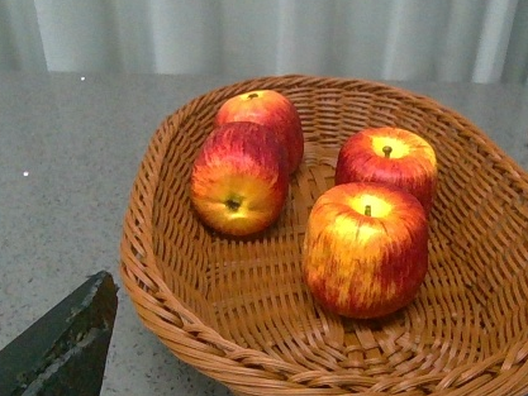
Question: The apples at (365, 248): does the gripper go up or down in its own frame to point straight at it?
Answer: Down

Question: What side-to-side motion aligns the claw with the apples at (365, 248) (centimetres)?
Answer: Right by 3.5 centimeters

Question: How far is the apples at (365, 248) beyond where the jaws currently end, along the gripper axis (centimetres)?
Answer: About 11.5 centimeters

